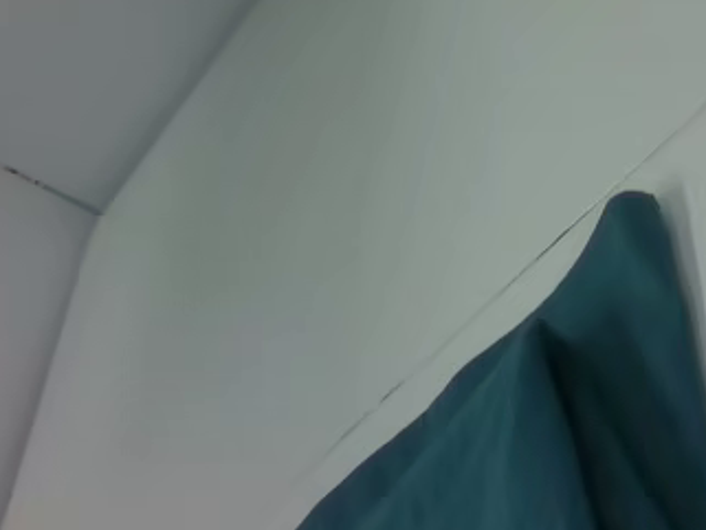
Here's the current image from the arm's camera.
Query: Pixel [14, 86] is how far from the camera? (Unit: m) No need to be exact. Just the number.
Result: 1.19
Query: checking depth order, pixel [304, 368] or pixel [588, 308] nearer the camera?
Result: pixel [588, 308]
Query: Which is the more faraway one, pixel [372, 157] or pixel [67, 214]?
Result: pixel [67, 214]
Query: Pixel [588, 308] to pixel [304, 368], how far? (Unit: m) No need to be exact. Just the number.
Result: 0.24
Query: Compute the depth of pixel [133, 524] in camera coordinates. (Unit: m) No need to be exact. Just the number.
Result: 0.79
